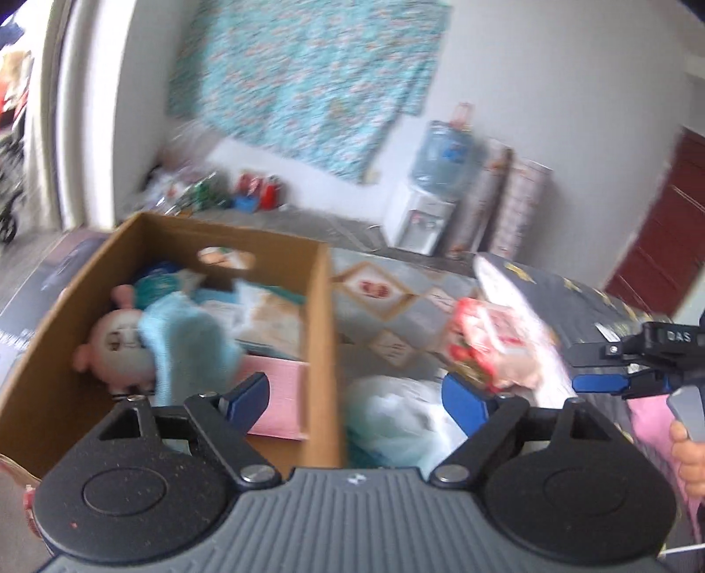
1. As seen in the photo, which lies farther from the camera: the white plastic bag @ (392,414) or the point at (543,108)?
The point at (543,108)
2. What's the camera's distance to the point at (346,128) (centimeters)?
164 cm
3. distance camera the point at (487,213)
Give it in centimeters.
188 cm
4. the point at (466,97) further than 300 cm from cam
No
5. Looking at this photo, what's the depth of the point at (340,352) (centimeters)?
48 cm
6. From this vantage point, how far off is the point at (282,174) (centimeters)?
178 cm
